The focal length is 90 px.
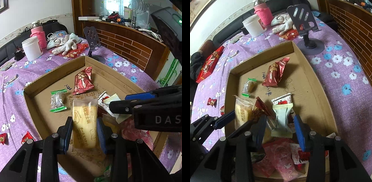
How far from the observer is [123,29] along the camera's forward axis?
63.3cm

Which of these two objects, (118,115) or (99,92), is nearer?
(118,115)

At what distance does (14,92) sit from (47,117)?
0.575ft

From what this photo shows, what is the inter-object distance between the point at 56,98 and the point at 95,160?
5.76 inches

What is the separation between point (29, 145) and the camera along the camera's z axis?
0.051 meters

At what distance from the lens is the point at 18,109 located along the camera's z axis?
0.165 meters

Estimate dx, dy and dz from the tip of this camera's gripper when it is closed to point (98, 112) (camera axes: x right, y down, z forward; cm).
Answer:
(2.6, -0.1, 3.7)

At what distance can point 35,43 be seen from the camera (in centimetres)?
28.3

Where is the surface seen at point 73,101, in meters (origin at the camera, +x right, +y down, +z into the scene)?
(-0.024, 0.014, 0.118)

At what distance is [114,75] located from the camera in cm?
21.5

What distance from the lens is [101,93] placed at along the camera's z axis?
207 millimetres

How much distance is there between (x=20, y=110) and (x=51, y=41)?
37.5cm

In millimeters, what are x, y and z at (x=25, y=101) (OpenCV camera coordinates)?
(-139, 21, 145)

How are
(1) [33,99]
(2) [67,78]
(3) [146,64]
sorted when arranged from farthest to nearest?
(3) [146,64], (2) [67,78], (1) [33,99]

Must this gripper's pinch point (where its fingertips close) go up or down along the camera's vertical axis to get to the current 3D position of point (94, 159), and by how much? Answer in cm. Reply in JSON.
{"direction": "down", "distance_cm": 7.6}

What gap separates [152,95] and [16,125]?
0.971 ft

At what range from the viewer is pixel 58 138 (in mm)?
70

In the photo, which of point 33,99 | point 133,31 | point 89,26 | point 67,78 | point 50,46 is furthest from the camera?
point 89,26

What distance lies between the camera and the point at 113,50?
2.897ft

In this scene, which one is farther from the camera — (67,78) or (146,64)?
(146,64)

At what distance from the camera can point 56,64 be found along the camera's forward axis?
0.285 m

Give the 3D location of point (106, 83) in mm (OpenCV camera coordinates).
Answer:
(43, -20, 230)

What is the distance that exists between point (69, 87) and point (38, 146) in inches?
6.68

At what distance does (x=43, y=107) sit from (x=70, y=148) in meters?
0.114

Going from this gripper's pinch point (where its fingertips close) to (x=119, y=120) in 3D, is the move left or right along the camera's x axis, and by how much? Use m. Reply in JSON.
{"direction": "right", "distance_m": 0.062}

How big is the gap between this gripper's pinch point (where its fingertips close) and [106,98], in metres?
0.074

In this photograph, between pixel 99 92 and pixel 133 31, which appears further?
pixel 133 31
